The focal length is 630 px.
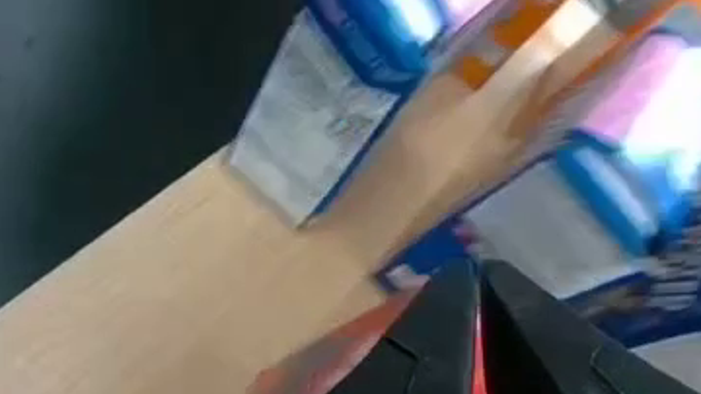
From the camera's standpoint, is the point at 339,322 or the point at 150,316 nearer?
the point at 150,316

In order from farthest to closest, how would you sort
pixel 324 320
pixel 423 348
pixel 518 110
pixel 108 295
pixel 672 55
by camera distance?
pixel 518 110, pixel 324 320, pixel 108 295, pixel 672 55, pixel 423 348

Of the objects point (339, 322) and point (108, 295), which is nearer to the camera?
point (108, 295)

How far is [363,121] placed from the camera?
17.2cm

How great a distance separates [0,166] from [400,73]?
0.957ft

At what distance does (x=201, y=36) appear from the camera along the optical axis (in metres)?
0.439

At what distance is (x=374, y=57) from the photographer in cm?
15.1

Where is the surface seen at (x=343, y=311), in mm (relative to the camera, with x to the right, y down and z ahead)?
(-2, 44, 246)

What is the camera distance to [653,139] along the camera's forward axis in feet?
0.497

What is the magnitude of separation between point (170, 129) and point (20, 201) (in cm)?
9.1

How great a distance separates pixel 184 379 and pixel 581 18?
29.4cm

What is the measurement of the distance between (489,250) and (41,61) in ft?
1.043

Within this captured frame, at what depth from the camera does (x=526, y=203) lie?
0.540 feet

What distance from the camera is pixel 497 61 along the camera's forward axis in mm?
290

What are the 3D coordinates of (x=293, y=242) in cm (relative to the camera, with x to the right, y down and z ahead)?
(-2.1, 1.7, 24.9)

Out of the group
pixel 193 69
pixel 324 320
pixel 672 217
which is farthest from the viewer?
pixel 193 69

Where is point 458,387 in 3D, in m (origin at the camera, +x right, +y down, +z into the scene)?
(0.011, 0.019, 0.064)

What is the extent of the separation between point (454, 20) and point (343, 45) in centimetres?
2.8

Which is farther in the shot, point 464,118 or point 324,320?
point 464,118

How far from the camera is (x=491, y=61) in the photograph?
29.0 centimetres

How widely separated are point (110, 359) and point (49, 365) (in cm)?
1.7

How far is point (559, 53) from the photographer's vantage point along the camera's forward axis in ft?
1.137

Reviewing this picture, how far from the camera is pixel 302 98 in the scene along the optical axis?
0.181 metres
